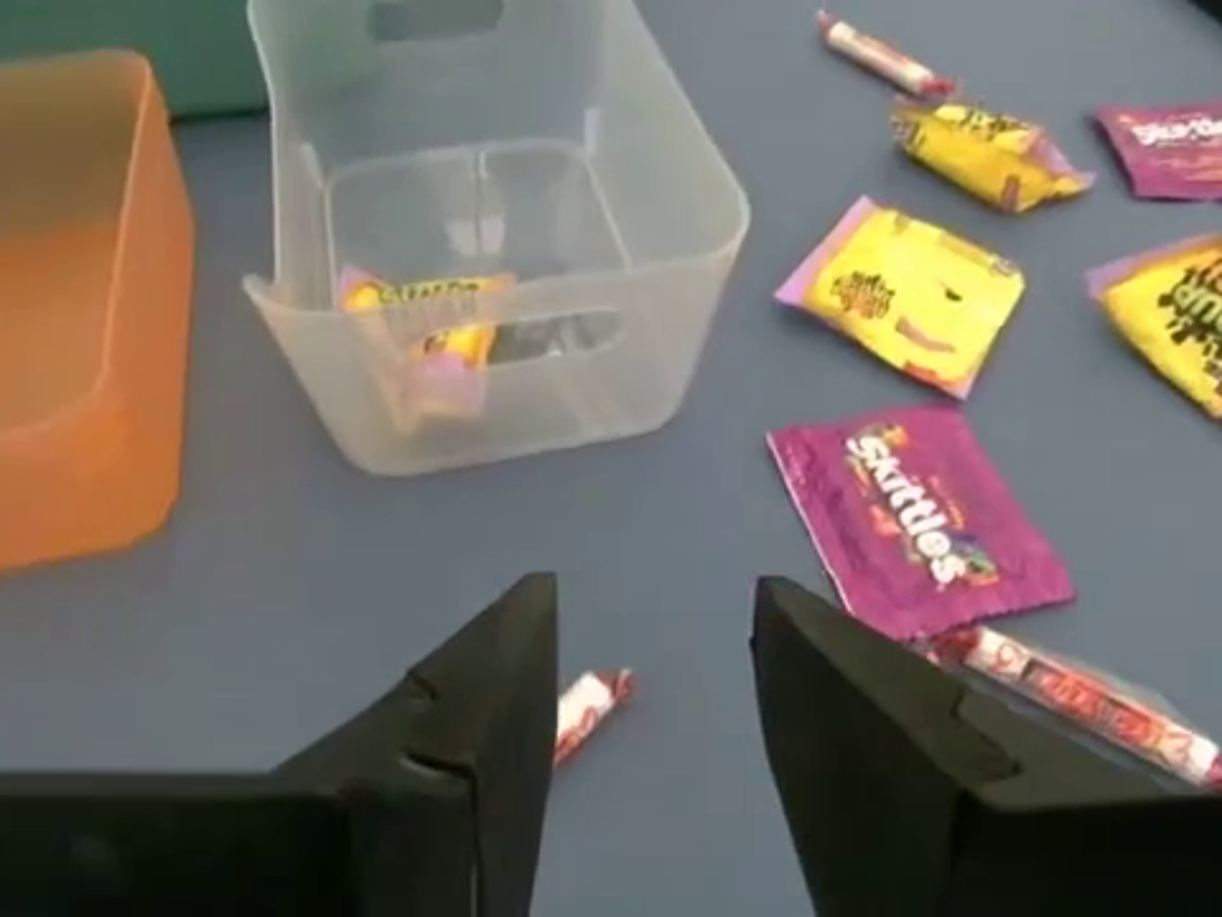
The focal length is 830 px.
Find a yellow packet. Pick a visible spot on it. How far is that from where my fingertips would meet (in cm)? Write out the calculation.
Where the fingertips would meet: pixel (665, 604), depth ≈ 10.9 cm
Yellow packet: pixel (978, 143), depth ≈ 35.2 cm
Forward = object depth − fingertip depth = 35.2 − 10.9 = 24.3 cm
Right of the fingertips ≈ 15.8 cm
Down from the fingertips ≈ -15.6 cm
Total distance = √(forward² + right² + down²) = √(24.3² + 15.8² + (-15.6)²) = 32.9 cm
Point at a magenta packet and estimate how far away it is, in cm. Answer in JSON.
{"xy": [940, 559], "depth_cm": 25.6}
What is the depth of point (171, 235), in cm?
30.0
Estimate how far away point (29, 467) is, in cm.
21.1
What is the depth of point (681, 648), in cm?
24.1
